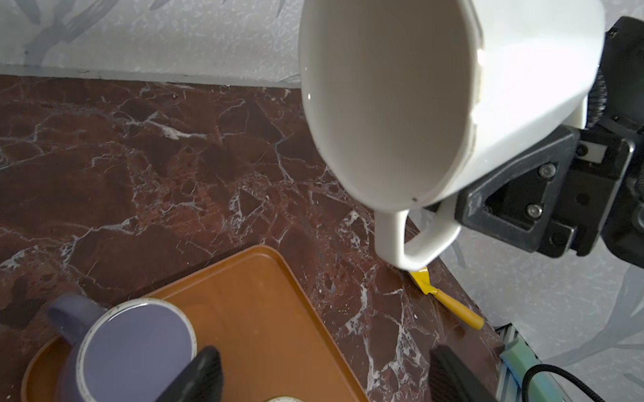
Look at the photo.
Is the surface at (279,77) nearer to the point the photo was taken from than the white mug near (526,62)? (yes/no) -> no
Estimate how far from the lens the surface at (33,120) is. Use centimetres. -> 36.1 centimetres
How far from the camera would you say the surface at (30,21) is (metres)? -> 0.381 metres
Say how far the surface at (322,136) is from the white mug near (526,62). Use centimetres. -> 6.8 centimetres
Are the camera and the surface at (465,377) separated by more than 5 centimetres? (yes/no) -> yes
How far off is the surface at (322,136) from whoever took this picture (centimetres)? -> 12.1 centimetres
